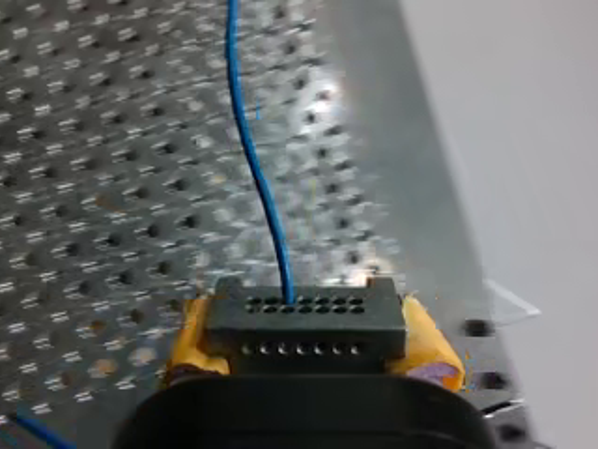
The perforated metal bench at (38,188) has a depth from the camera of 27.7 cm.
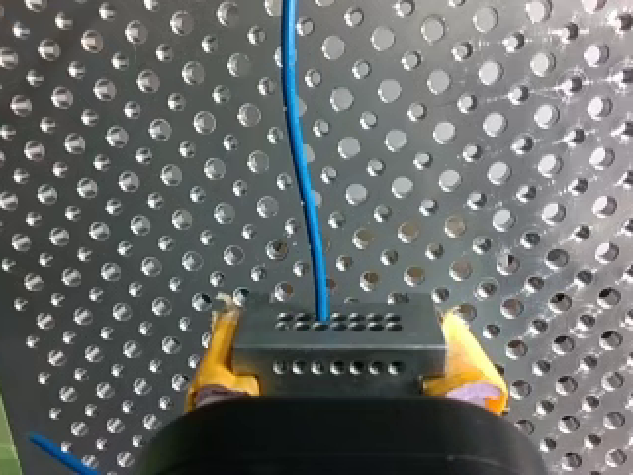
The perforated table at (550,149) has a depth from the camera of 24.3 cm.
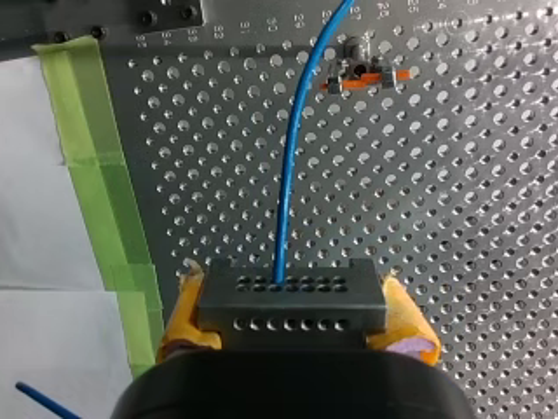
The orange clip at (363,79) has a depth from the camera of 23.7 cm.
